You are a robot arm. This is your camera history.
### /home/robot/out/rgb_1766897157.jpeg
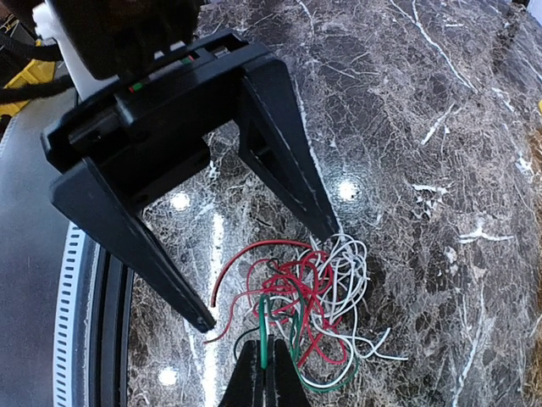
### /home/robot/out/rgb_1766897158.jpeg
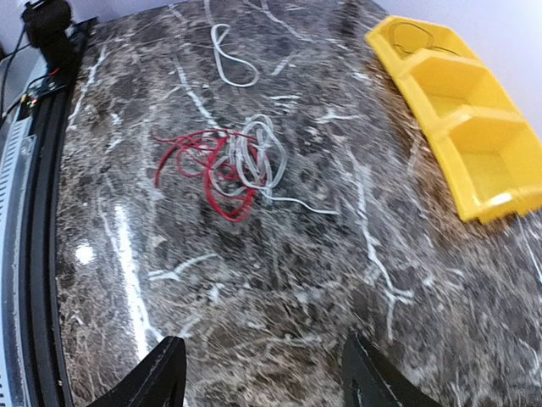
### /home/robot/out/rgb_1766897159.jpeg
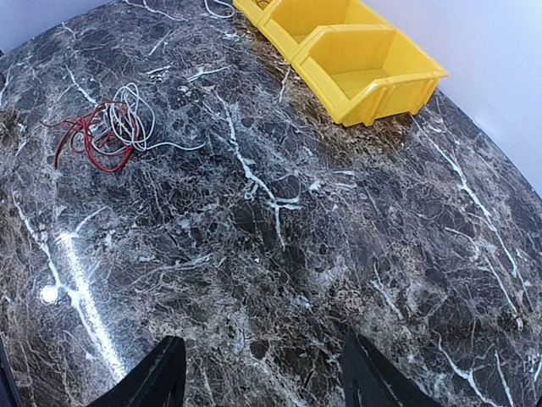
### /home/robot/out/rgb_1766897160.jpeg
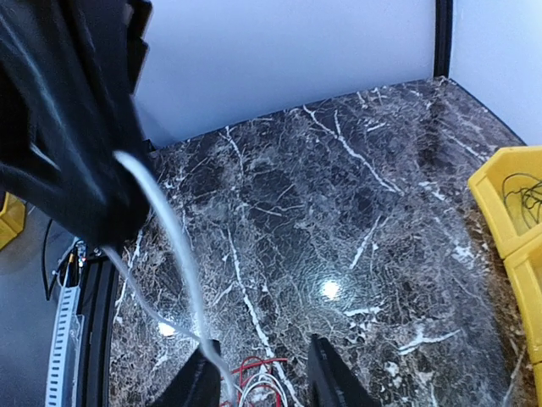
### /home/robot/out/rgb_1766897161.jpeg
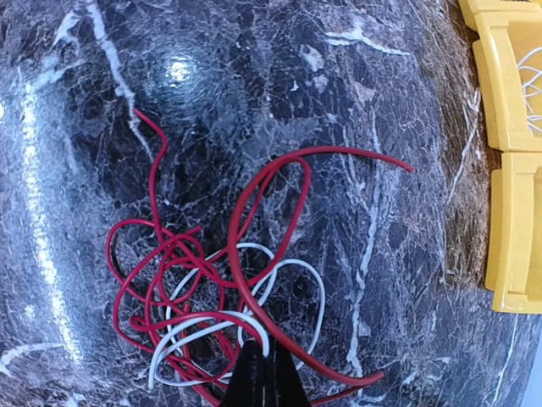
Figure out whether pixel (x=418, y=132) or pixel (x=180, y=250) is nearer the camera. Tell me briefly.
The closer one is pixel (x=180, y=250).
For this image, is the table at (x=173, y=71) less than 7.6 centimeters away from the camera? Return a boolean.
False
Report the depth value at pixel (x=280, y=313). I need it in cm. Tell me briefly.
Maybe 13.6 centimeters.
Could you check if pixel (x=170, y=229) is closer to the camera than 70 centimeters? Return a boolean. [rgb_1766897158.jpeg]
True
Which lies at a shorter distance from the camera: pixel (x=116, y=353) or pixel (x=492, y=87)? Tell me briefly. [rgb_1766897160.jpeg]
Looks like pixel (x=116, y=353).
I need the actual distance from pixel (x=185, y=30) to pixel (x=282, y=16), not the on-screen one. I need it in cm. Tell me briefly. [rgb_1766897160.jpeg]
About 18.5 centimeters apart.
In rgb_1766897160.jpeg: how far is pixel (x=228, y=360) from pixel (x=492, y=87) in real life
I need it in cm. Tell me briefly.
Roughly 66.0 centimeters.
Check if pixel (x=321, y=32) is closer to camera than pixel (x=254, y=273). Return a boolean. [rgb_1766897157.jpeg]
False
